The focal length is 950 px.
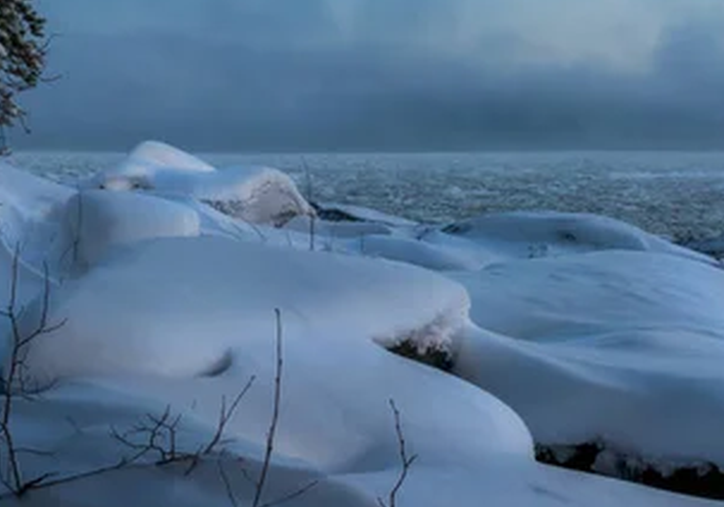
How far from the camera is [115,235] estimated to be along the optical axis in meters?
11.6

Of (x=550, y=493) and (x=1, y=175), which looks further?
(x=1, y=175)

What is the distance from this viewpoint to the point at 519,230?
23.2 metres

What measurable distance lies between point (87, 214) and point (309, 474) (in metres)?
8.23

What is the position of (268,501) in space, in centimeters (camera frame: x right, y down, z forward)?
(-43, 115, 458)

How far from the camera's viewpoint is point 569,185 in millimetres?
66763

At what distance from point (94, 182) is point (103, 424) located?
21.2m

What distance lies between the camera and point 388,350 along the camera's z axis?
8.43m

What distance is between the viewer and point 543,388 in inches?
361

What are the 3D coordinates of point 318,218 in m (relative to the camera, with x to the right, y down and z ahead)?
(-1.20, -1.01, 27.33)

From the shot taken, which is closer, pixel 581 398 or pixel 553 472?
pixel 553 472

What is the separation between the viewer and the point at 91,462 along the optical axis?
16.2 ft

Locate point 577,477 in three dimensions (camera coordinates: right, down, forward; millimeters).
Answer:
(1423, 1470, 6238)

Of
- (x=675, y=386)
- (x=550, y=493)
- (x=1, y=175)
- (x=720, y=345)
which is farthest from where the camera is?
(x=1, y=175)

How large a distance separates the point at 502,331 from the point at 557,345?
154 cm

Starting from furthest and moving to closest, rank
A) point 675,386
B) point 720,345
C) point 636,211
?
1. point 636,211
2. point 720,345
3. point 675,386

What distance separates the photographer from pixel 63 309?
6.71 meters

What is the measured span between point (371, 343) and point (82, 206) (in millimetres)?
5727

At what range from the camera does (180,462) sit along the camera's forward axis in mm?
4807

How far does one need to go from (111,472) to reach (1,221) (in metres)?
8.13

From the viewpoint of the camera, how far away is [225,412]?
6.07 metres

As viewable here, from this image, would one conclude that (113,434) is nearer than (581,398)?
Yes

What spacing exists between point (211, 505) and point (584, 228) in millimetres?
18668
